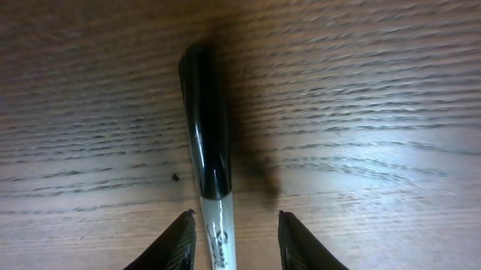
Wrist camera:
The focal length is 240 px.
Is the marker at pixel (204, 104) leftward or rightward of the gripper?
left
